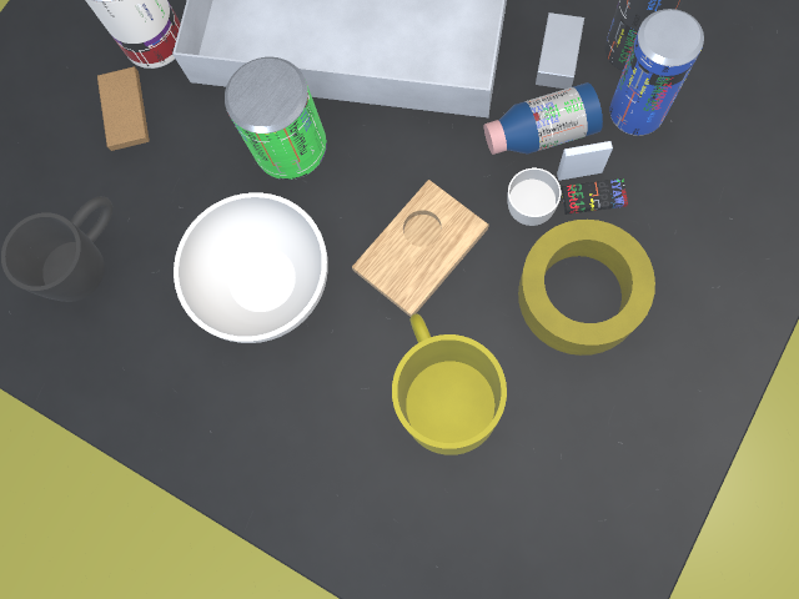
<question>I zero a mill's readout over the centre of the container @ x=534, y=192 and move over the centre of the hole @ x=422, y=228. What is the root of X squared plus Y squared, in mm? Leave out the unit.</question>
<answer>109</answer>
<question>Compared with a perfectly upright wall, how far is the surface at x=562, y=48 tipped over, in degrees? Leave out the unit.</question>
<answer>90</answer>
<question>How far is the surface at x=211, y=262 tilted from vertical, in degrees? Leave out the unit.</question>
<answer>51</answer>
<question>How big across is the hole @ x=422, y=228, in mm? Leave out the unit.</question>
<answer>37</answer>
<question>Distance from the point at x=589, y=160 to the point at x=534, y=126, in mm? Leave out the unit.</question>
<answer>59</answer>
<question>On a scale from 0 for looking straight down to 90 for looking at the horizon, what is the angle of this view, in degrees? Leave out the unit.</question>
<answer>15</answer>
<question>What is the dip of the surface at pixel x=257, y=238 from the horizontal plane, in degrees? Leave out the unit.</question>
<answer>31</answer>
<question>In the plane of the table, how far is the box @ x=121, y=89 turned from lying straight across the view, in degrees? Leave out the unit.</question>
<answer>77</answer>
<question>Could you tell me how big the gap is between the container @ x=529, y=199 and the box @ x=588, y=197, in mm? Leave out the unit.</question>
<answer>5</answer>
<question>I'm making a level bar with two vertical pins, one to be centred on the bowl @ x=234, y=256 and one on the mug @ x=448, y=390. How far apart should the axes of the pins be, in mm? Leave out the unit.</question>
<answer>216</answer>
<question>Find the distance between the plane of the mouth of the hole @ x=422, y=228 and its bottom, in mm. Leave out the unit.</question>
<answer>12</answer>
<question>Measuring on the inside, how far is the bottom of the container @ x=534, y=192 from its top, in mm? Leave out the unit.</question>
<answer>21</answer>
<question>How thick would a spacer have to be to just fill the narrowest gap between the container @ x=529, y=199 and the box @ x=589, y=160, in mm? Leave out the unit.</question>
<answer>10</answer>
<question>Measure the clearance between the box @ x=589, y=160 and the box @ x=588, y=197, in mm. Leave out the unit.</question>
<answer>9</answer>
